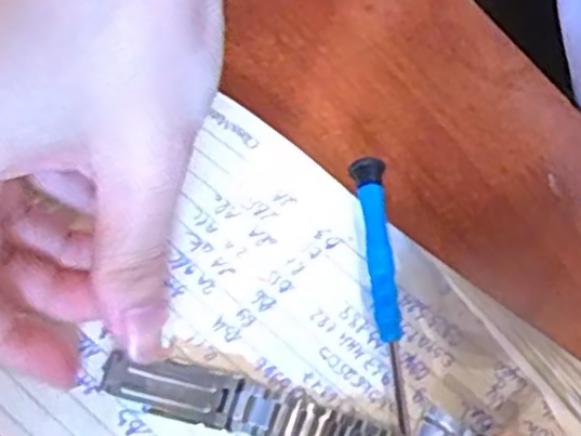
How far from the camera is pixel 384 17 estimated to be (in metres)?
0.277

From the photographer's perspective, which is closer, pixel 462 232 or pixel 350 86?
pixel 462 232

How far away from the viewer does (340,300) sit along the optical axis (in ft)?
0.738

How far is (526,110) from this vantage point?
253mm

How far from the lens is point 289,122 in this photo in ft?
0.863

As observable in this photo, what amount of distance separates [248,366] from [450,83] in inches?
4.64

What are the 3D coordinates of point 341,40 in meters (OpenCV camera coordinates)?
(0.018, -0.061, 0.275)

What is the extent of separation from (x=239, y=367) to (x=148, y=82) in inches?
3.33

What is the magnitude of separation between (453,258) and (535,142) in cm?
5.0

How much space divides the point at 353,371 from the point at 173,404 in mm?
50

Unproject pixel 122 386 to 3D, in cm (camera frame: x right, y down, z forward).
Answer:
(-4.4, 4.5, 21.1)

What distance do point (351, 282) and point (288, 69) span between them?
0.279 feet

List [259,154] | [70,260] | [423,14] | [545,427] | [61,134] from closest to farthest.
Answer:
[61,134] < [545,427] < [70,260] < [259,154] < [423,14]

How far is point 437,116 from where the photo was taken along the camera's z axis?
257 millimetres

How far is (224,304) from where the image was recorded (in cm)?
22.4

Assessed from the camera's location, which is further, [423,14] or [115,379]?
[423,14]

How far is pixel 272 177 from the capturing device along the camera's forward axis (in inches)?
9.48

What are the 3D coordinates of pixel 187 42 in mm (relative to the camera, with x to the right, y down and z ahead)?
(-21, -37, 175)

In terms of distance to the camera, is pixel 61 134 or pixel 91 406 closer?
pixel 61 134

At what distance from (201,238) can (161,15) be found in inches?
3.11

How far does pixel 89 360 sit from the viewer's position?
21.9 centimetres

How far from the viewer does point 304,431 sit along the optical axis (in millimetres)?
209

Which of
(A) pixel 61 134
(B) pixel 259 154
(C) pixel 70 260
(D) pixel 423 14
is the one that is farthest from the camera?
(D) pixel 423 14
